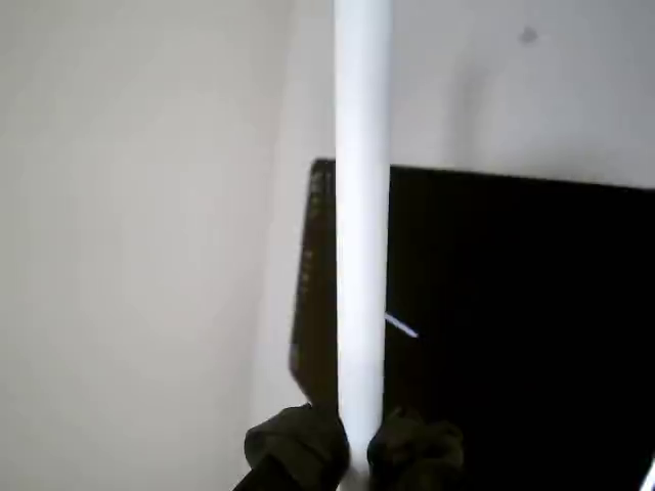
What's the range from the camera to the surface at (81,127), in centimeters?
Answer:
34.8 centimeters
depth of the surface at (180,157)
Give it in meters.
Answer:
0.395 meters
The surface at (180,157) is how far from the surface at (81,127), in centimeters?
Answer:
9.5 centimeters
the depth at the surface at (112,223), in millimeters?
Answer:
388 millimeters
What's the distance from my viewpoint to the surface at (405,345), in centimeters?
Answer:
18.9 centimeters
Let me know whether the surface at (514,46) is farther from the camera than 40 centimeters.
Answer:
no
